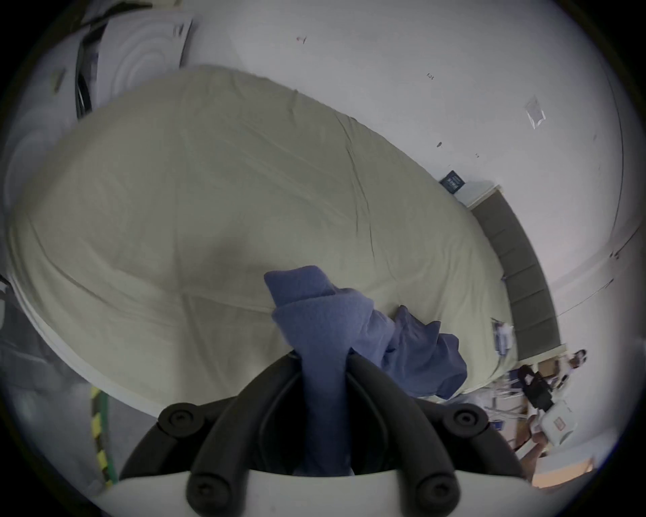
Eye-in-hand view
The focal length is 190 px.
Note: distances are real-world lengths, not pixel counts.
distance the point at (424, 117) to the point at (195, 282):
125.9 cm.
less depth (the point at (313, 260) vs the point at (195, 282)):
The point at (195, 282).
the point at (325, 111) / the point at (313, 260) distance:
75.3 cm.
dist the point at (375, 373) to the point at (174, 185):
35.5 cm.
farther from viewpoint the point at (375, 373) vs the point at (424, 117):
The point at (424, 117).
